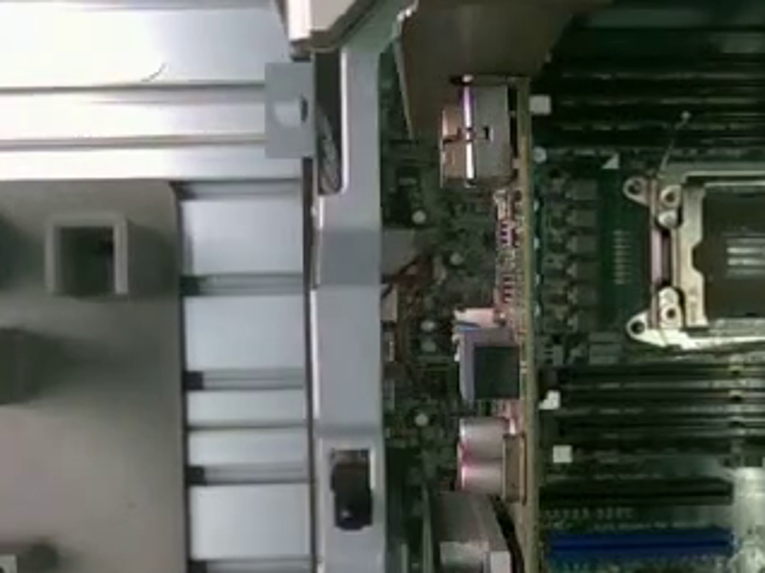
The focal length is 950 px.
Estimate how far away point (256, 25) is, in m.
0.394
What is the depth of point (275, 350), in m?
0.401
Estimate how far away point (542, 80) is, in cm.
37.6
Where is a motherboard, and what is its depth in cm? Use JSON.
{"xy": [751, 343], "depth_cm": 38.5}
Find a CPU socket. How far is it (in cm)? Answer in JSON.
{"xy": [751, 239], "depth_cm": 38.3}
